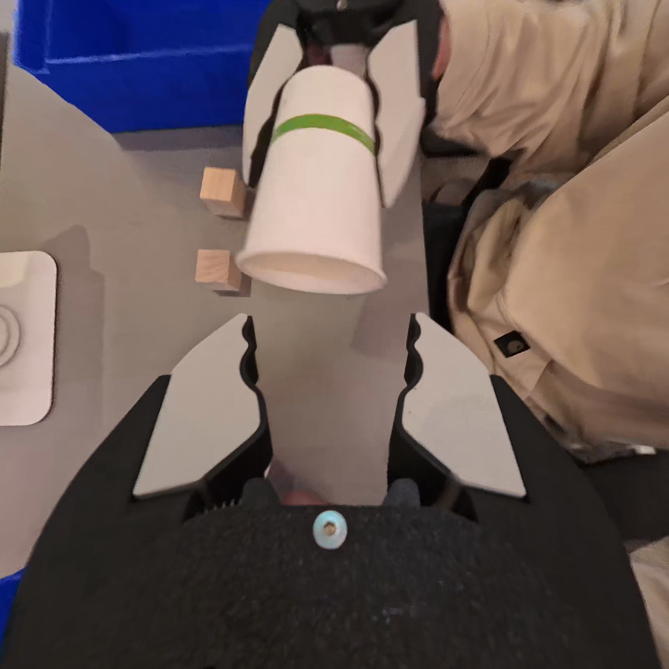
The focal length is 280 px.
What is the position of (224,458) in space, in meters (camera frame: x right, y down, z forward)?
(-0.025, 0.028, 0.064)

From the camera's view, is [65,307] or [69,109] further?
[69,109]

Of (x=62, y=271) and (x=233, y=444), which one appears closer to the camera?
(x=233, y=444)

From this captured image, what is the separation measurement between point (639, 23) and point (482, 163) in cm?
93.4

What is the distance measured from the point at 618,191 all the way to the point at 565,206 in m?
0.044

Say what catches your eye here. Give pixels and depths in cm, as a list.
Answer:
- cup [318, 203]: 13.6 cm
- beige sleeve [543, 108]: 29.9 cm
- grey table [90, 188]: 38.3 cm

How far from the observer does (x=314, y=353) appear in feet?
1.145

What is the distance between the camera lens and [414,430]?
7.1 centimetres

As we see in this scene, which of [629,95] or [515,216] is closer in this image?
[629,95]

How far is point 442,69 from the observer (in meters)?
0.224

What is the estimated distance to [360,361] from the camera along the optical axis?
345 mm

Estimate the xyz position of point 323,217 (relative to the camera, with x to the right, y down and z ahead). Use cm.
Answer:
(-0.5, -5.6, 13.4)

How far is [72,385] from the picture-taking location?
0.360m

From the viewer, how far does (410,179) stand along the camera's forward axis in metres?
0.361

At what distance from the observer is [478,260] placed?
412mm

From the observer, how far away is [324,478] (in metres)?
0.336

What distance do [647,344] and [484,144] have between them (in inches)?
11.07

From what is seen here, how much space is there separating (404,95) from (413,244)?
21.0cm
